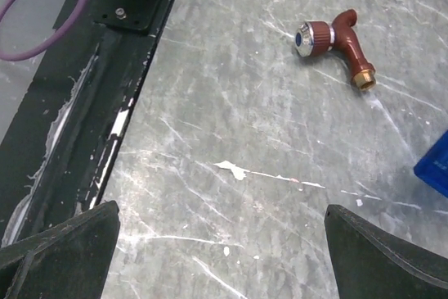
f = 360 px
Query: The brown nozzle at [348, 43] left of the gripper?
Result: No
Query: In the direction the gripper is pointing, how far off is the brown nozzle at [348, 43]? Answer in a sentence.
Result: Ignoring sideways offset, the brown nozzle at [348, 43] is ahead of the fingertips along the tool axis by 28.3 centimeters.
